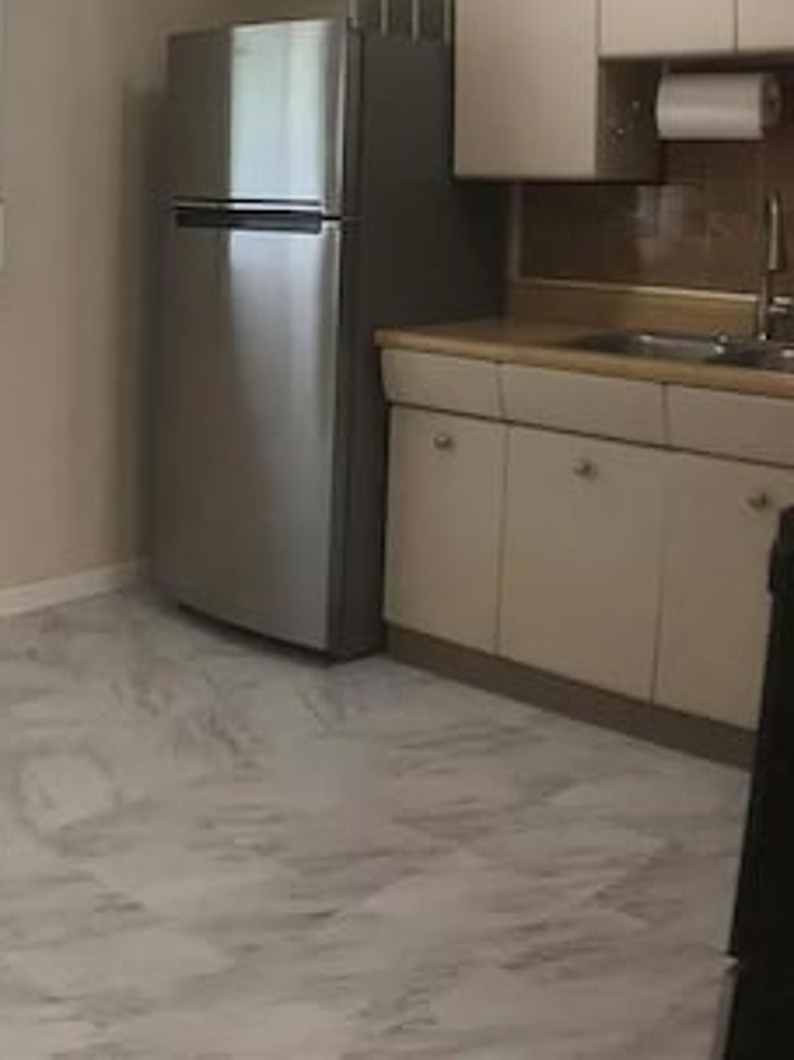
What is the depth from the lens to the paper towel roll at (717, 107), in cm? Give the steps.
Opposite edges: (654, 107), (779, 107)
True size across the line of sight ≈ 29.0 cm
Apparent size = 779 - 654 = 125 px
Focal length ≈ 1510 px
Distance from the camera = focal length · true size / apparent size = 1510 · 29.0 / 125 = 350.3 cm
